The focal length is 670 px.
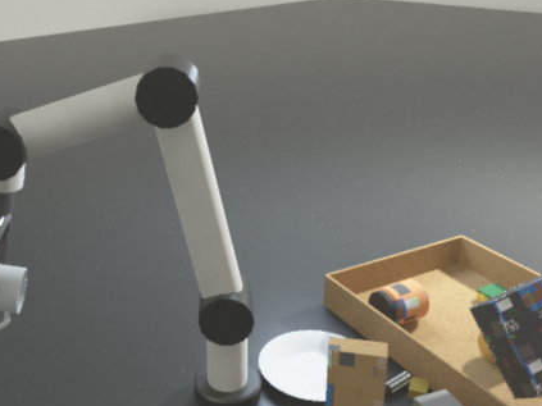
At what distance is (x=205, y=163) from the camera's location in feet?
3.385

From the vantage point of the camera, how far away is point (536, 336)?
1184mm

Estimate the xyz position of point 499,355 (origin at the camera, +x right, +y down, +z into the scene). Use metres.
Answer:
(0.382, 0.258, 1.204)

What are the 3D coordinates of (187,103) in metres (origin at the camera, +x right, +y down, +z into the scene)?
(-0.122, -0.145, 0.961)

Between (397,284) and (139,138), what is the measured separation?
1481 millimetres

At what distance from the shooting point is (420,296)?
4.707 ft

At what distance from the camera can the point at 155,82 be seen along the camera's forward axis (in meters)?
0.946

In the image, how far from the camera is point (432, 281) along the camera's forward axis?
1631 mm

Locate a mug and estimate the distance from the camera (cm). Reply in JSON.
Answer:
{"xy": [0, 296], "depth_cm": 108.1}

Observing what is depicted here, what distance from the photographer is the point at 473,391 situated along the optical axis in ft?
3.871

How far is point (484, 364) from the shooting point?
1343 millimetres

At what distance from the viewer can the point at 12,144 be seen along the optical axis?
0.966 metres
